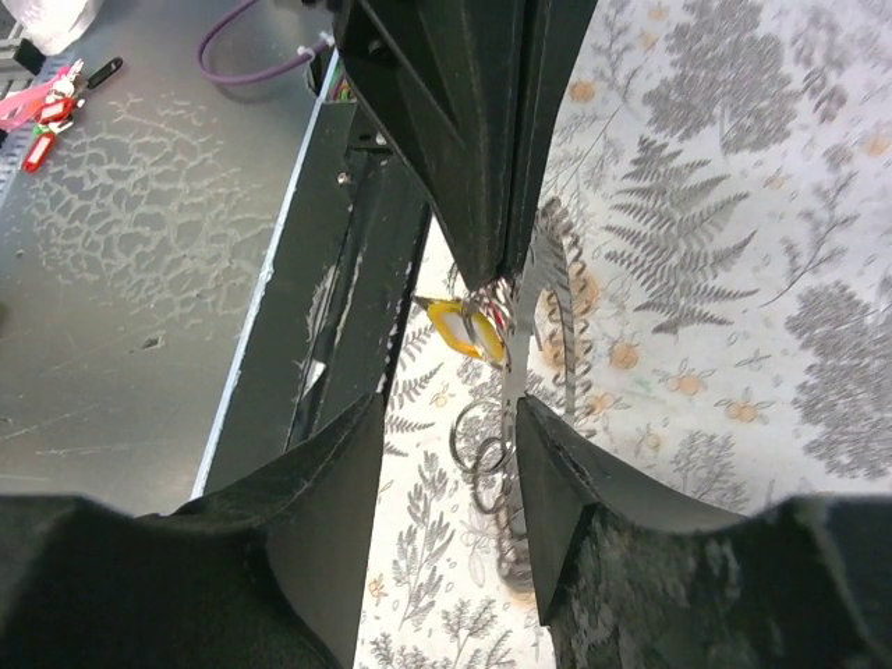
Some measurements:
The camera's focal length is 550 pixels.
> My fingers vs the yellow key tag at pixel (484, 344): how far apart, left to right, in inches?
0.4 in right.
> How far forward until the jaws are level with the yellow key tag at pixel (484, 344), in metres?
0.021 m.
